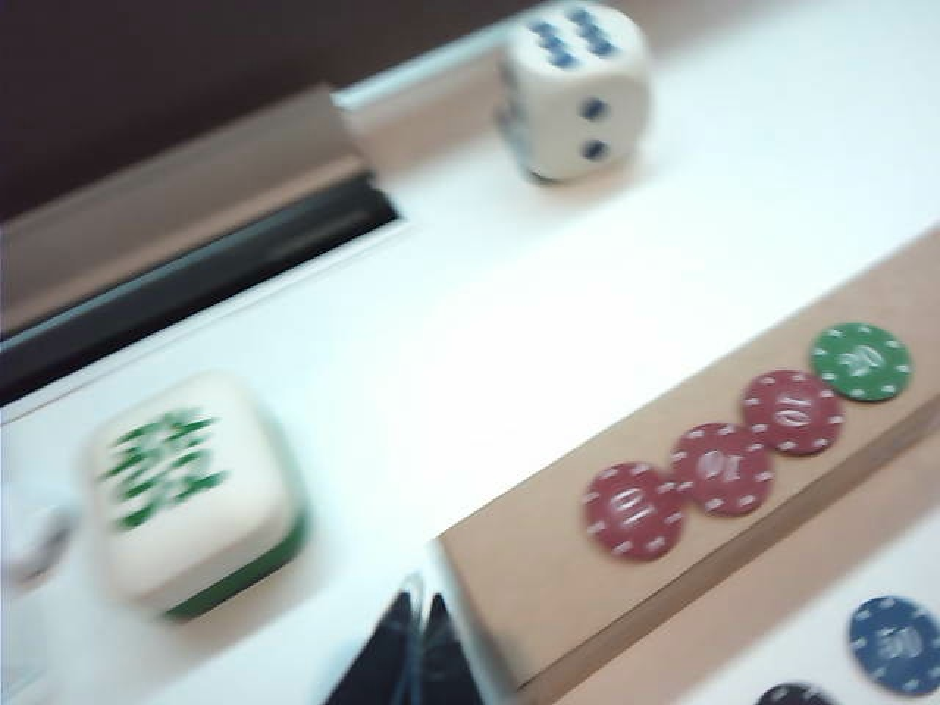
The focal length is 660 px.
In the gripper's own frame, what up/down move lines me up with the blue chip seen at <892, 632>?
Down by 0.161 m.
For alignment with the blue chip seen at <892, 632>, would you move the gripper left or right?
Right.
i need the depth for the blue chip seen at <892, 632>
0.283 m.
